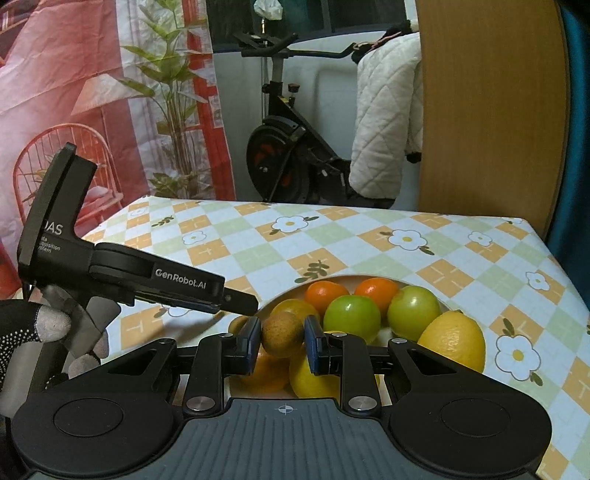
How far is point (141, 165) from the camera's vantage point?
0.908 metres

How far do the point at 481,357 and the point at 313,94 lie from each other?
145.4 centimetres

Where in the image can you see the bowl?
(273, 301)

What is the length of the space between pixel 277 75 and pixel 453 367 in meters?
1.300

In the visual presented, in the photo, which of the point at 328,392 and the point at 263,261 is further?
the point at 263,261

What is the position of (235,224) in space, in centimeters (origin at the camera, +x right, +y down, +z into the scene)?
(-8.0, -5.6, 44.8)

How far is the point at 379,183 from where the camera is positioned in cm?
73.6

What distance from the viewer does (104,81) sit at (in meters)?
0.661

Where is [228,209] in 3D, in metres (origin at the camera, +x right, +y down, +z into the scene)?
(-0.104, -0.091, 0.503)

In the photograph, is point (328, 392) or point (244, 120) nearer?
point (328, 392)

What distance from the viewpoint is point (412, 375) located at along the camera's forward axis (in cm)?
6.6

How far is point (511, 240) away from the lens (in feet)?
1.050

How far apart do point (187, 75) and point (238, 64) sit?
56.6 centimetres

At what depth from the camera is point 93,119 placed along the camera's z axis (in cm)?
70.0

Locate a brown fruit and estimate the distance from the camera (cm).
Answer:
(282, 334), 12.8 cm

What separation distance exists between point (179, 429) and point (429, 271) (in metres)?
0.316

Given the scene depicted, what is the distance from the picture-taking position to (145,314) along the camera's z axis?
0.288 meters

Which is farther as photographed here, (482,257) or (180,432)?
(482,257)

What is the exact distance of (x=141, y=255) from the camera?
0.138 meters
